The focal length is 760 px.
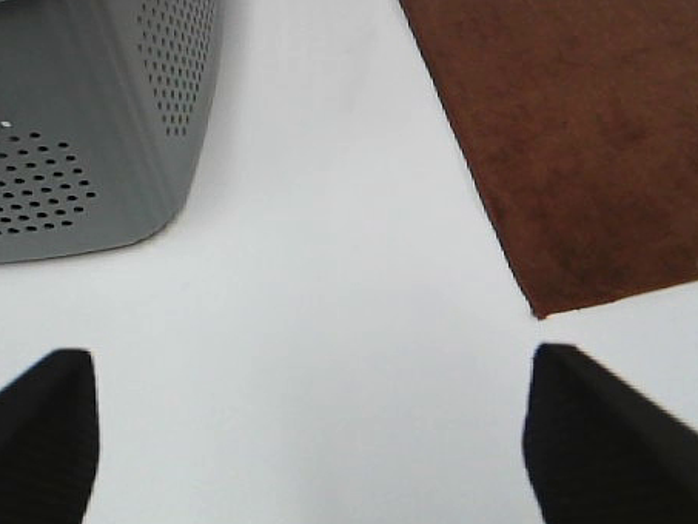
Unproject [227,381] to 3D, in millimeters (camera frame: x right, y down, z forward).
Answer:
(-65, 63, 409)

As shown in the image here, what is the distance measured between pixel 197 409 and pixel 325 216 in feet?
0.462

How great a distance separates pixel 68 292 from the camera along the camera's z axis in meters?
0.451

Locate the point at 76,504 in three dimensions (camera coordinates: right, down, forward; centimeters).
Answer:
(-3.9, 3.5, 11.2)

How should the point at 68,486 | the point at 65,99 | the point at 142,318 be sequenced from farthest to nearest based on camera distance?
the point at 142,318 → the point at 65,99 → the point at 68,486

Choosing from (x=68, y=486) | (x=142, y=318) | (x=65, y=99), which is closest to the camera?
(x=68, y=486)

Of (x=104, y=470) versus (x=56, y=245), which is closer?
(x=104, y=470)

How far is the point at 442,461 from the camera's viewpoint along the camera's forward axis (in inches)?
14.82

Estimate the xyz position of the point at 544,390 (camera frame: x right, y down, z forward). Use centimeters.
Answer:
(2.9, 1.9, 11.6)

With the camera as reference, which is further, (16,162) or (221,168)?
(221,168)

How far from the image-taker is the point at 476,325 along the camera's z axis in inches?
16.43

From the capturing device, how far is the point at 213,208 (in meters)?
0.480

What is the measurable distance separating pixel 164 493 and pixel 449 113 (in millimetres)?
297

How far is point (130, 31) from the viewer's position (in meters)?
0.355

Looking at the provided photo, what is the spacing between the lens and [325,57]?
21.95 inches

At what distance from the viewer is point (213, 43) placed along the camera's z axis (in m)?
0.530

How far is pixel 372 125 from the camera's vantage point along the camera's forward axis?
513mm

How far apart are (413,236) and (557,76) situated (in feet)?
0.550

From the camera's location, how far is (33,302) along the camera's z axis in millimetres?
449

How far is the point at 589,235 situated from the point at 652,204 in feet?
0.145

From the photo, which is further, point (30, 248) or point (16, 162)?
point (30, 248)

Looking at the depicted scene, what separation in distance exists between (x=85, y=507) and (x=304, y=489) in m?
0.267

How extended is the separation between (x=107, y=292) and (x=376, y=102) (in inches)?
8.74
